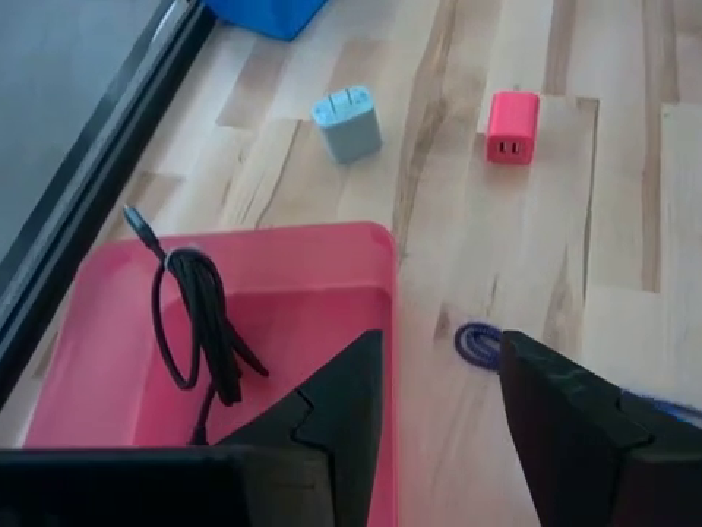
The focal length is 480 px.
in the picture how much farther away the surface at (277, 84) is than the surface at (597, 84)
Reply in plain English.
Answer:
2.9 inches more distance.
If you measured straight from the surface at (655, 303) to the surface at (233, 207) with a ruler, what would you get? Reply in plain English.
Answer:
Somewhere around 11.8 inches.
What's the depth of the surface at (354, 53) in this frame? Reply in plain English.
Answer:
That's 16.4 inches.
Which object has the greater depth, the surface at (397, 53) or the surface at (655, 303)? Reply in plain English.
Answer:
Farther: the surface at (397, 53)
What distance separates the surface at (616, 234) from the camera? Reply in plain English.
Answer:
It's roughly 11.5 inches from the lens.
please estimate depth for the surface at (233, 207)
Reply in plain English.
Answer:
Around 14.6 inches.
